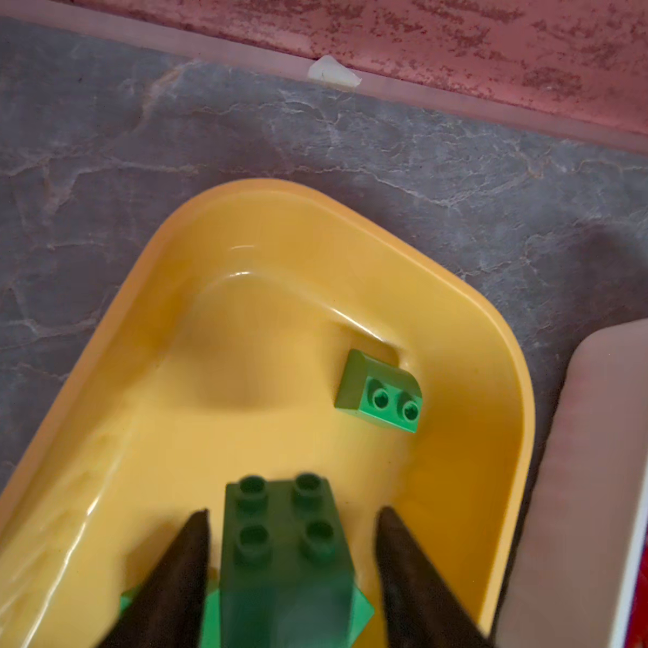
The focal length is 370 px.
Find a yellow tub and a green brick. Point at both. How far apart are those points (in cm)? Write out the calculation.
Yellow tub: at (265, 282), depth ~ 18.9 cm
Green brick: at (380, 395), depth ~ 16.9 cm
Gap in the image plane ~ 7.5 cm
Depth gap = 18.9 - 16.9 = 2.0 cm
Straight-line distance = sqrt(gap in the image plane**2 + depth gap**2) = sqrt(7.5**2 + 2.0**2) = 7.8 cm
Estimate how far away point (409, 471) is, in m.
0.190
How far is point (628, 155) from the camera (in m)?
0.285
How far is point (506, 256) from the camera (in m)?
0.241
